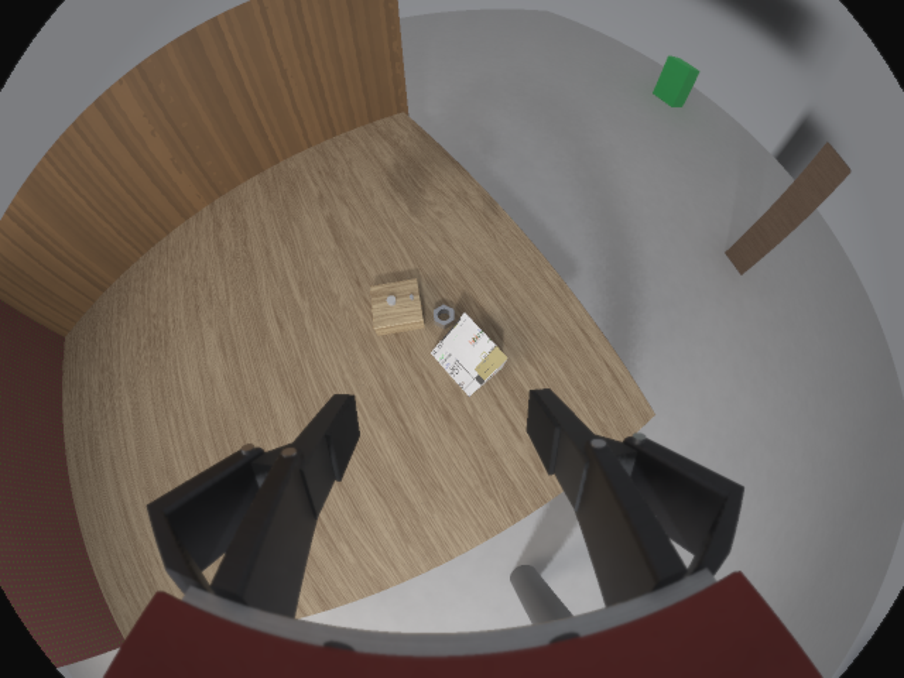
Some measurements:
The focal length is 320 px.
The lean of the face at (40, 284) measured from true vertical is 0 deg.
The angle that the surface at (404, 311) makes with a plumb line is 90 deg.
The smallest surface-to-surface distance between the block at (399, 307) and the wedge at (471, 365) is 0.031 m.
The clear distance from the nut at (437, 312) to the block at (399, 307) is 0.013 m.
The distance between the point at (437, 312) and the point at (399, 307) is 0.049 m.
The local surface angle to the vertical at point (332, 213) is 90 deg.
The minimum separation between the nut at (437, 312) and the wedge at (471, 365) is 0.011 m.
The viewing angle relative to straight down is 21 deg.
